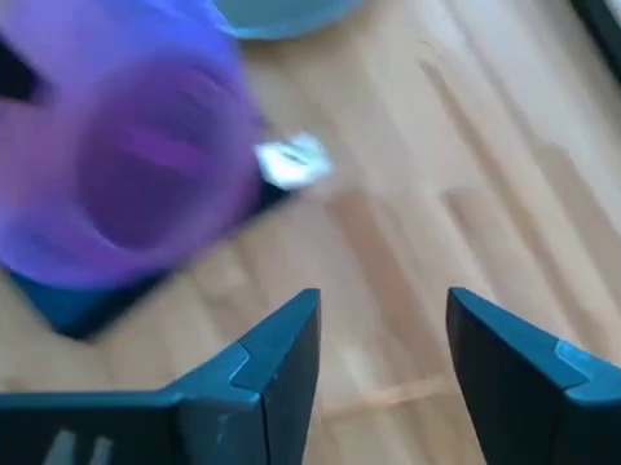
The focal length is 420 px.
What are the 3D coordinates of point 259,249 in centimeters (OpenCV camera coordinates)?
(-4.2, 1.5, 36.2)

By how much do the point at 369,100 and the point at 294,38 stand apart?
88 mm

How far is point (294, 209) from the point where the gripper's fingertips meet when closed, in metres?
0.260

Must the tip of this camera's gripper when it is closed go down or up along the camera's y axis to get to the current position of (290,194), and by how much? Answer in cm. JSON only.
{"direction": "up", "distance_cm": 5.2}

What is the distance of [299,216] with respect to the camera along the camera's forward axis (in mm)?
361

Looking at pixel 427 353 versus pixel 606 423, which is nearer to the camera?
pixel 606 423

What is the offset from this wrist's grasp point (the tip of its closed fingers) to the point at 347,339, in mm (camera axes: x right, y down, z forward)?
(11, 70, 241)

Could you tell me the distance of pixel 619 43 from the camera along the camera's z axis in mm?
337

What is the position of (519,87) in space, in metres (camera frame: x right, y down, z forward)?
(0.184, -0.128, 0.354)

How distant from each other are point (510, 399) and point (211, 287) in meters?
0.316

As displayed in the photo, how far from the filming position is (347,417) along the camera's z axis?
34.4 cm

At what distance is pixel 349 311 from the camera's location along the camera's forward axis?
351 millimetres

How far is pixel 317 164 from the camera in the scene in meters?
0.364

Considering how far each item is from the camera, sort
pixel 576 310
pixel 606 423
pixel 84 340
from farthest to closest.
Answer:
1. pixel 84 340
2. pixel 576 310
3. pixel 606 423

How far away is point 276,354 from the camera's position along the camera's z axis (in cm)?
7.0

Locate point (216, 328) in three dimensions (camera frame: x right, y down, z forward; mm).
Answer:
(-78, 81, 359)

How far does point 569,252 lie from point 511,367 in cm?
32.6

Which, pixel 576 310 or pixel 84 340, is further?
pixel 84 340

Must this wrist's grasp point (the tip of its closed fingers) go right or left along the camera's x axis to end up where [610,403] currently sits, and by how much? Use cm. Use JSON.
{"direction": "right", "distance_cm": 1.7}

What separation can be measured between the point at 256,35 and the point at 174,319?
0.835 feet

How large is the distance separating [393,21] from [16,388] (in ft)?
1.480

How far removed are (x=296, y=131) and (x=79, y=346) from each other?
0.848ft

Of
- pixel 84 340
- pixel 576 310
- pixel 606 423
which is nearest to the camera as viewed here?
pixel 606 423

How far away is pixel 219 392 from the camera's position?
0.193 ft

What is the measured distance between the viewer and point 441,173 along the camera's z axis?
35.4 centimetres

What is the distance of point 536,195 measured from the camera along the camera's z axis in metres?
0.345

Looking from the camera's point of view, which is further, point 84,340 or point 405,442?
point 84,340
